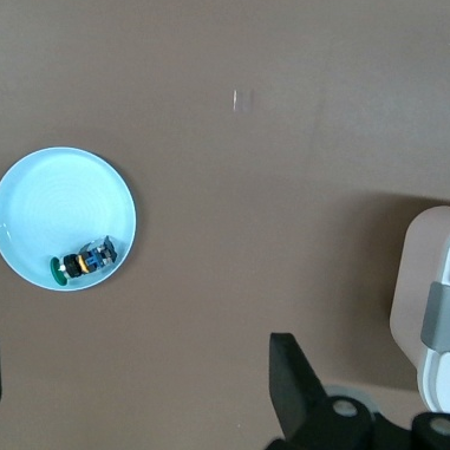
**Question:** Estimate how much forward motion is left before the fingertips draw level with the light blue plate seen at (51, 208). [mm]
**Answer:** approximately 425 mm

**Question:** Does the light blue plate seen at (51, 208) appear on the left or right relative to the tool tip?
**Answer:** left

